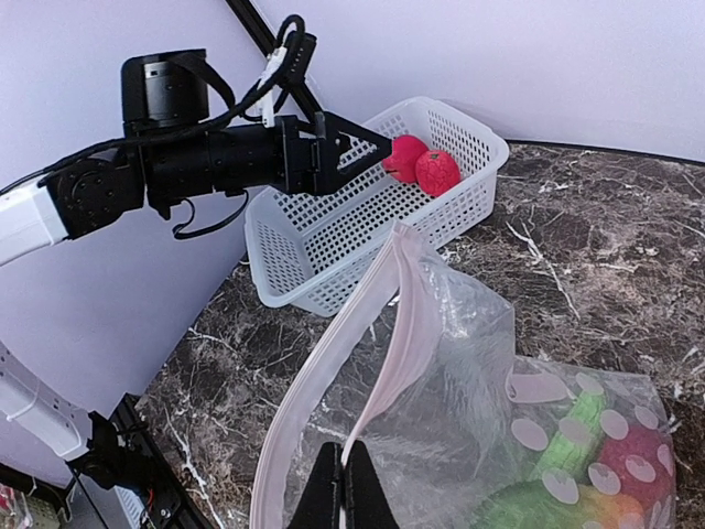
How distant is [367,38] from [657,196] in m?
0.520

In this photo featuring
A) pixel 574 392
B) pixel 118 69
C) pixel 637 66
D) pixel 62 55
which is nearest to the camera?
pixel 574 392

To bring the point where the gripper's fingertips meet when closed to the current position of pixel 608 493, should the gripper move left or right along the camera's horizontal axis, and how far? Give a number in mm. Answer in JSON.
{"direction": "right", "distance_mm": 188}

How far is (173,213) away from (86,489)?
1.876 ft

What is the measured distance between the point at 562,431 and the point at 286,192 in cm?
29.5

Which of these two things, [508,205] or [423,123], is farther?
[423,123]

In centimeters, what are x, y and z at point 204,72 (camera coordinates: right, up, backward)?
(-10.5, 14.7, -24.8)

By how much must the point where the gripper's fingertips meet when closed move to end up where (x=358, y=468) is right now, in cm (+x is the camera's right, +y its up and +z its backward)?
(0.3, 0.6, 1.7)

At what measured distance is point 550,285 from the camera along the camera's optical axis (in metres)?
0.378

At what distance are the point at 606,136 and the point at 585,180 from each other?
0.348 feet

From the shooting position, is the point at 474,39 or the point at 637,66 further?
the point at 474,39

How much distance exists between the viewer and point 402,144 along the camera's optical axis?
55.2cm

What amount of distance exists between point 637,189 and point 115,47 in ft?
2.749

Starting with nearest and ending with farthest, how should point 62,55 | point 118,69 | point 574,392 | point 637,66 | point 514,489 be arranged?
point 514,489
point 574,392
point 637,66
point 62,55
point 118,69

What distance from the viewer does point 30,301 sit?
1.592 feet

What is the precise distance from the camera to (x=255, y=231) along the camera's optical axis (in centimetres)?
54.4

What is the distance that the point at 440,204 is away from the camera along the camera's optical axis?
1.286 ft

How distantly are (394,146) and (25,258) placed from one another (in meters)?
0.633

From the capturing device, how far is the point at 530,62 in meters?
0.444

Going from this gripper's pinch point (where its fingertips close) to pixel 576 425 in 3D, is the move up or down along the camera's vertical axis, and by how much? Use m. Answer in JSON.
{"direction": "down", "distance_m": 0.076}

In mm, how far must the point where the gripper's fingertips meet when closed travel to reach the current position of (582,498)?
227

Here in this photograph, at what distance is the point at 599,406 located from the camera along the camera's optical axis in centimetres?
24.9

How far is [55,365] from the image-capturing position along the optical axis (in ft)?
1.738

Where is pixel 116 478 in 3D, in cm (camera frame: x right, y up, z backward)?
(-31.1, -29.4, -39.8)

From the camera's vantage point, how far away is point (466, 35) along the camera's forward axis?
471 millimetres

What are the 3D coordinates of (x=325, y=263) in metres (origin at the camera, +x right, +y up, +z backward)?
(-0.026, 0.002, -0.577)
